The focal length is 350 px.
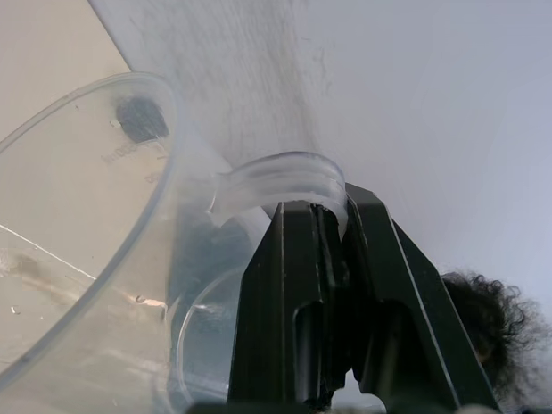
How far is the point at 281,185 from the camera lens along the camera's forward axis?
0.253 feet

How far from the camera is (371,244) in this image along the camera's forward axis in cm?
6.5

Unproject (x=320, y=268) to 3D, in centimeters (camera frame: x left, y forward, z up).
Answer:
(-0.8, 6.3, -1.1)

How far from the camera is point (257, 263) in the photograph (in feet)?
0.216

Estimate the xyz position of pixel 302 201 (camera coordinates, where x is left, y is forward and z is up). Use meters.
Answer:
(-0.006, 0.075, 0.001)

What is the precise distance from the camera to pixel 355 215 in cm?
7.0

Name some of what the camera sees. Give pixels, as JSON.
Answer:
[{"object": "cup", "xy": [93, 251]}]

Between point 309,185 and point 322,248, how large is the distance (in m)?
0.015

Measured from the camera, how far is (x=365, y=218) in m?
0.070

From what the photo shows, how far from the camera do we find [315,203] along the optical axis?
75 millimetres

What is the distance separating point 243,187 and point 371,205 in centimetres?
2.9

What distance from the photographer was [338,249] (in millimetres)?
69

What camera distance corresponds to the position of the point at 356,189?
7.8 centimetres
